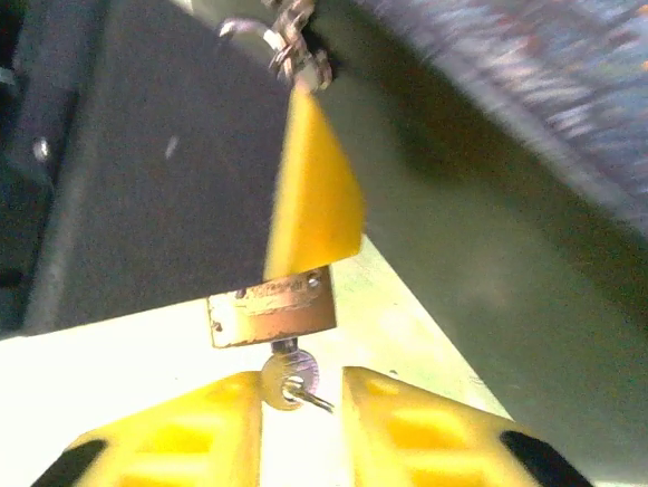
(1) Is the robot's tool lined up with the brass padlock, allowing 4.3 centimeters of error?
(A) No
(B) Yes
Solution: B
(2) How far is the key from where the fingertips are? I need it in centimetres.
Solution: 0.5 centimeters
(3) How much farther forward along the gripper's axis is the brass padlock than the fingertips? I need it in centimetres.
Solution: 0.7 centimeters
